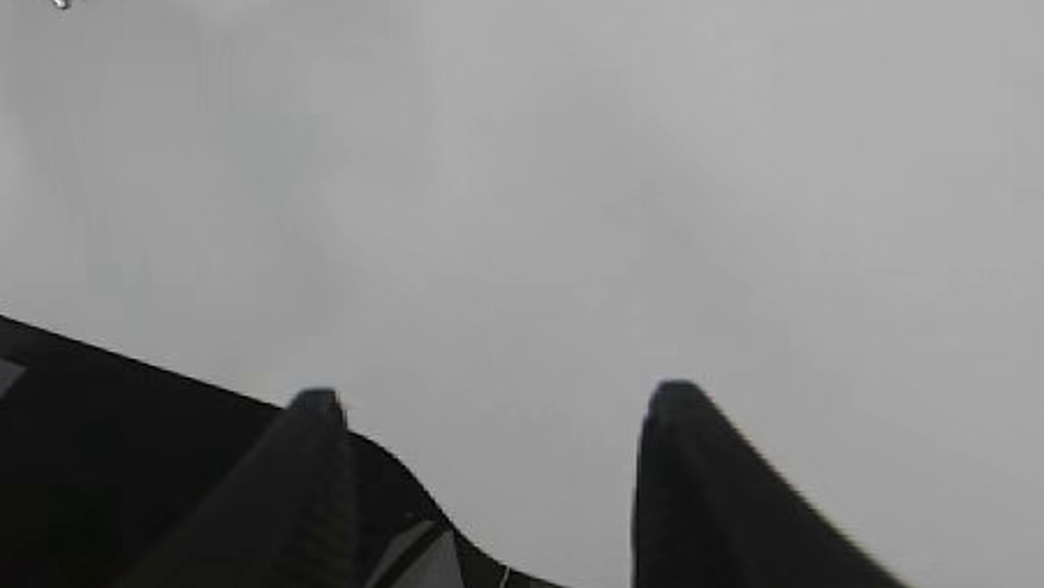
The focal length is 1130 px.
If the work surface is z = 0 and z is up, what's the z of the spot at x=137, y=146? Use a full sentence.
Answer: The spot at x=137, y=146 is 0.0 cm above the work surface.
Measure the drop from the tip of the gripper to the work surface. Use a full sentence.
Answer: The fingertips are 23.2 cm off the work surface.
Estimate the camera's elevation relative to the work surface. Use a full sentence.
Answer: The camera is 35.3 cm above the work surface.
